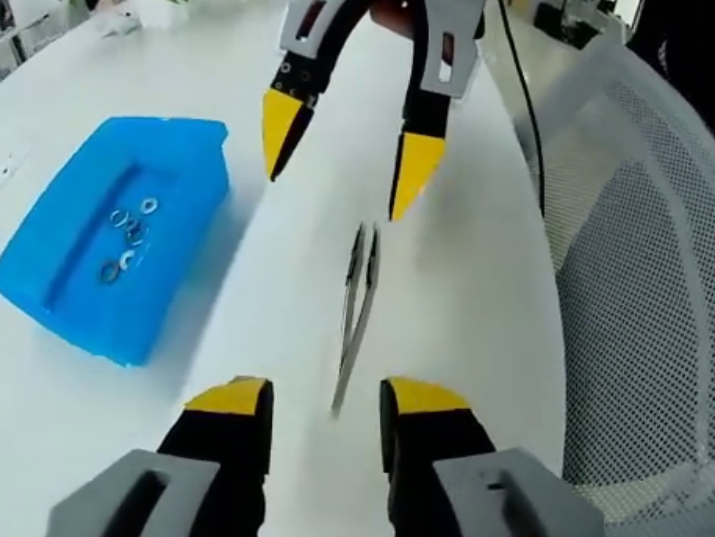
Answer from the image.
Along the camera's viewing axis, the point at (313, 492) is 0.138 m out.
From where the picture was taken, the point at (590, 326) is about 0.206 m away.
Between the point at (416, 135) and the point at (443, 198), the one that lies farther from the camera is the point at (443, 198).
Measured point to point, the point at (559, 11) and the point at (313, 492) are 5.472 m apart.
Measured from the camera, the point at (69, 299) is 0.163 m away.
